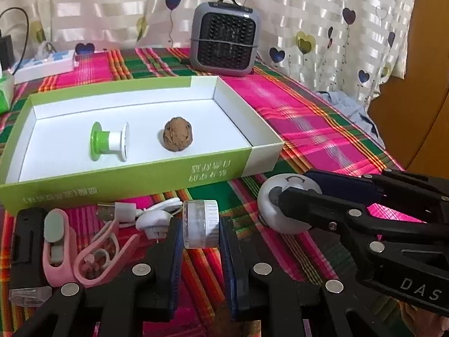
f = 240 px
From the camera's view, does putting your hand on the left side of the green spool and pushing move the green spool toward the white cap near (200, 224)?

Yes

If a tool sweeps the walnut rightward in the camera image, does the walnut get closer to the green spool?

No

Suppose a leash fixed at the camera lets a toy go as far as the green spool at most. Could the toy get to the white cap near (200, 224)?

Yes

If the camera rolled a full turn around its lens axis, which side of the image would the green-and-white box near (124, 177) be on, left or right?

Left

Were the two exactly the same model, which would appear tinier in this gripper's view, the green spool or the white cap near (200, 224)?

The green spool

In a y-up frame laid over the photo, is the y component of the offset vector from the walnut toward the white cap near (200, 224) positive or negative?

Negative

